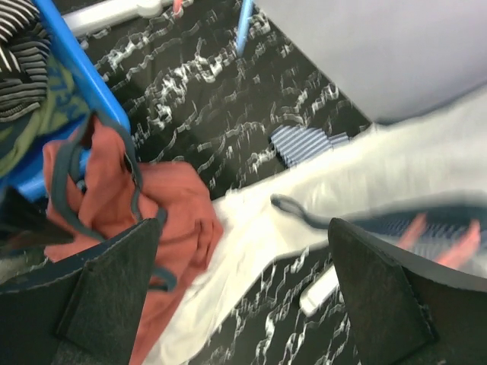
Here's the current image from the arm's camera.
In the direction the gripper is pointing, how far off is the red garment seen at column 173, row 186? Round it.
8 inches.

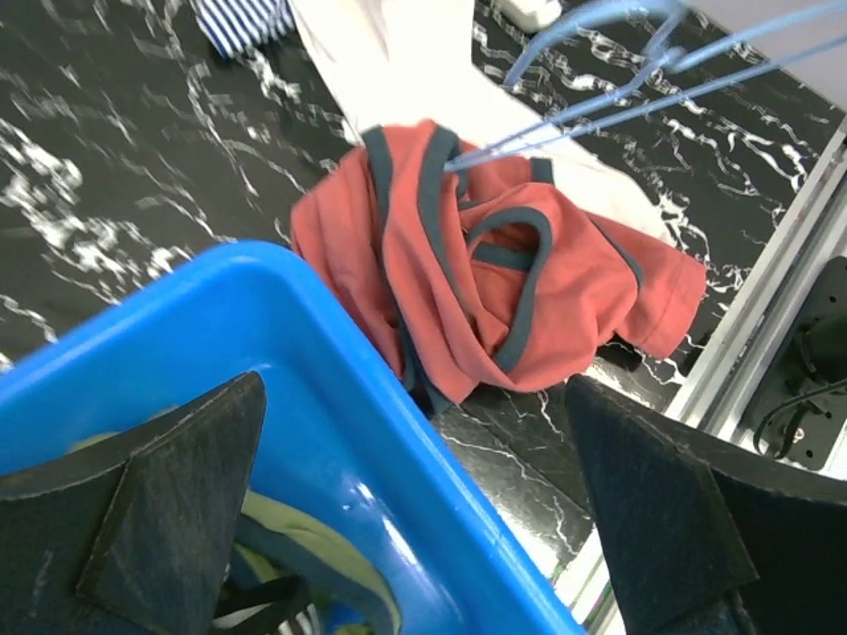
In the direction the gripper is pointing, how far off is the white garment seen at column 392, row 58? Round it.
15 inches.

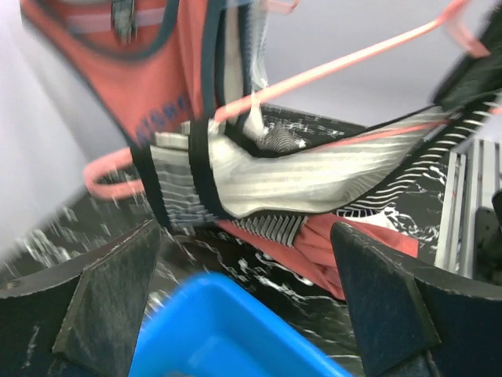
In the direction the gripper is pointing, how far off is the blue bin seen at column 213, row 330? Round it.
2 inches.

